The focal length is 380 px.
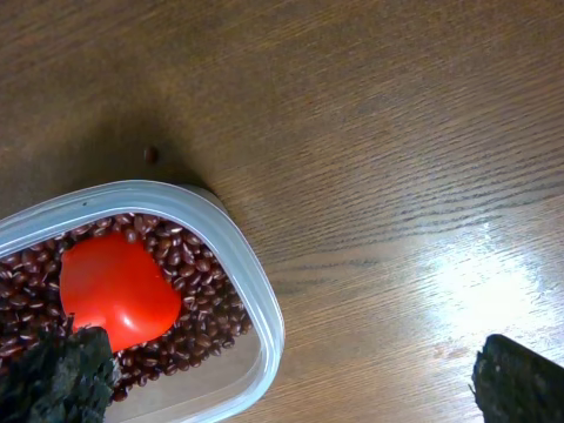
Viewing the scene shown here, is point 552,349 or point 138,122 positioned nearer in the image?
point 138,122

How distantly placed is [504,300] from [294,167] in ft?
0.529

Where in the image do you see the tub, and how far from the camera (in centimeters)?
[260,293], 15.7 centimeters

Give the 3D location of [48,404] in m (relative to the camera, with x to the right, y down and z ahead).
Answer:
(-0.044, 0.037, 0.074)

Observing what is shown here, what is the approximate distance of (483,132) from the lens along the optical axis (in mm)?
200

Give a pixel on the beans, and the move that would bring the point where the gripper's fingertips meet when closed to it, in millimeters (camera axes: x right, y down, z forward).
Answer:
(192,299), offset (-49, 9, 97)

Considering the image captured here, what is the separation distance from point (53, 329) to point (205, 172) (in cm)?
10.6

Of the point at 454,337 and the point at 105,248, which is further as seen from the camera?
the point at 454,337

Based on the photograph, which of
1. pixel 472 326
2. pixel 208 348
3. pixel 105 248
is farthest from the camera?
pixel 472 326

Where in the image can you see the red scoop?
[114,291]

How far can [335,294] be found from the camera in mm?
239

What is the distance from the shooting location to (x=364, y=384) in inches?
10.43

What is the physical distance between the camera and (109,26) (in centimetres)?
18.8

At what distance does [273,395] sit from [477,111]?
0.742 feet

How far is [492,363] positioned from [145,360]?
0.566 feet

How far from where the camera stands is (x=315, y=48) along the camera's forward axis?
0.188 metres

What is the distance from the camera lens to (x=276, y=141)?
20.5 cm

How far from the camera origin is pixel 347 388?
266 millimetres

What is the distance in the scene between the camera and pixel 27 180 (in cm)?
21.7

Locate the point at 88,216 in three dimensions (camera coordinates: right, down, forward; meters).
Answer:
(-0.070, 0.002, 0.142)
